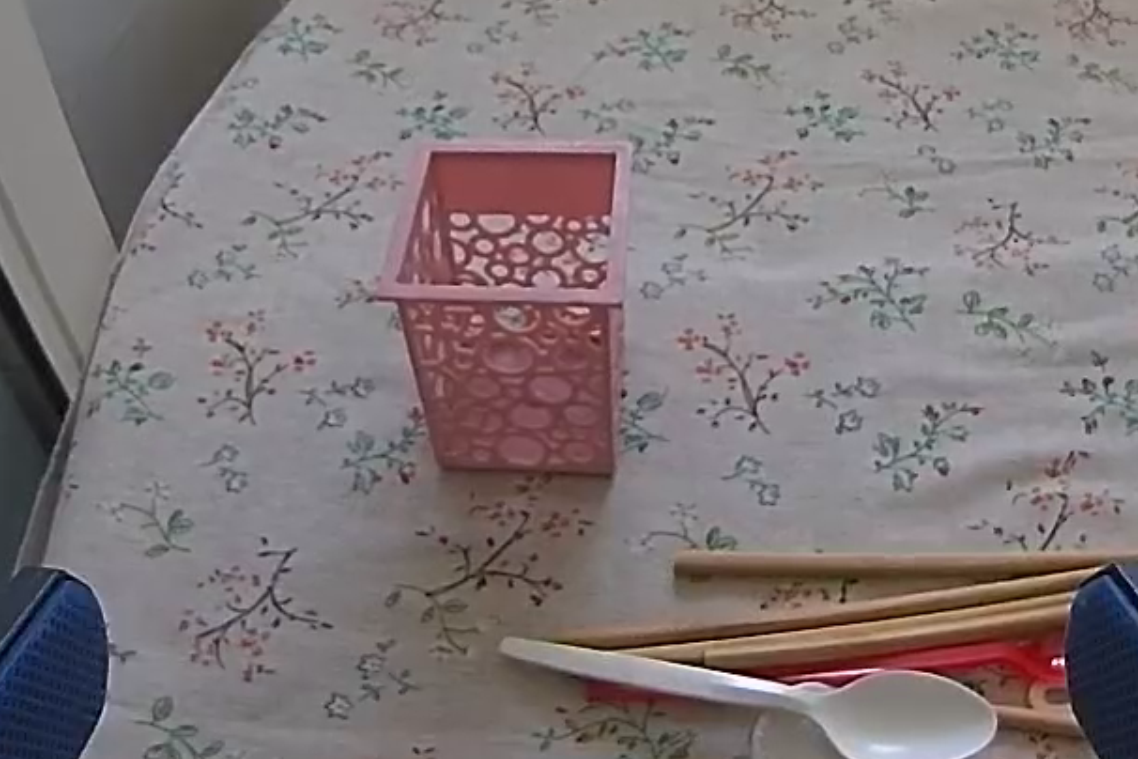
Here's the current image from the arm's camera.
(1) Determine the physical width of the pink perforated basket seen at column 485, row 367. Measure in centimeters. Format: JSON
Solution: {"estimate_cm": 7.6}
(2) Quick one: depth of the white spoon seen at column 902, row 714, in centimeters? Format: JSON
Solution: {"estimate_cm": 33.9}
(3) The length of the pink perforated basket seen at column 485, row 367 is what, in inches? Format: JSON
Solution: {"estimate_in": 4.7}
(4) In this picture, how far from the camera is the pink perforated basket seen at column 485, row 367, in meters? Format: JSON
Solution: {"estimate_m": 0.385}
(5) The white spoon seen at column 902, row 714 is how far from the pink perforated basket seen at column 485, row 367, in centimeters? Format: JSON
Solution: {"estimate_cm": 17.9}
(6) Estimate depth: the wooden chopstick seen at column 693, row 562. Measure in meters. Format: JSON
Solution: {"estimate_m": 0.392}
